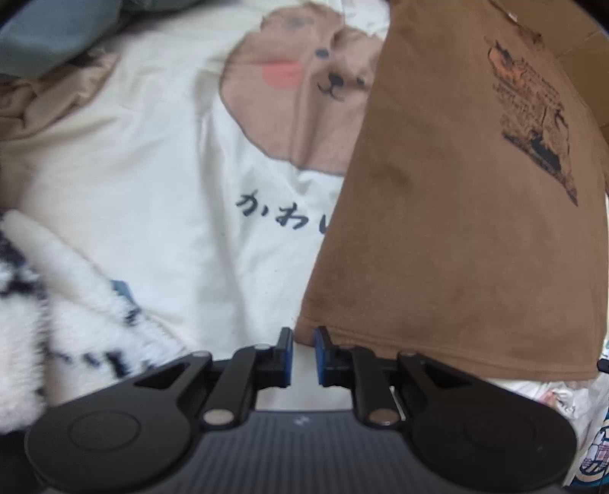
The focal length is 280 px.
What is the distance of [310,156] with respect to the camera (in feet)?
0.636

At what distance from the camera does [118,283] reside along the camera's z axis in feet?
0.498

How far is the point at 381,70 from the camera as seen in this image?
0.204 meters

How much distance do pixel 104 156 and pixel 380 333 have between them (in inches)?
9.32

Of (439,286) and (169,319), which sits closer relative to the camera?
(169,319)

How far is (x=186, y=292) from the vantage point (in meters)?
0.158

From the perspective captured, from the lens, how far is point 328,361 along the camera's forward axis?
9.8 cm

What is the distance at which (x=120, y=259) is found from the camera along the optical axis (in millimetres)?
154

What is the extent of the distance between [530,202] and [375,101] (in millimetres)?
207

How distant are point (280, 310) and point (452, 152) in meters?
0.200

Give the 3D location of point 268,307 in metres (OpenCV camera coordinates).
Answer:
(-0.021, 0.028, 0.187)

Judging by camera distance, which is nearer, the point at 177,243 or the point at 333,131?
the point at 177,243

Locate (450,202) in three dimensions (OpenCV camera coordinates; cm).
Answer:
(12.4, -5.3, 20.7)

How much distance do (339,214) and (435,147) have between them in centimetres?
11.2

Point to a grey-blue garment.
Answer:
(57, 30)

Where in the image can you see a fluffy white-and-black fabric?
(50, 304)

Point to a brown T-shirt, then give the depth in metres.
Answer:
(449, 227), 0.205 metres

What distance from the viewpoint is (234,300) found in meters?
0.177

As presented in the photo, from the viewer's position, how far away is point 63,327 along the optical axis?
111mm

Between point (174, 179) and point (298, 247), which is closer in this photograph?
point (174, 179)
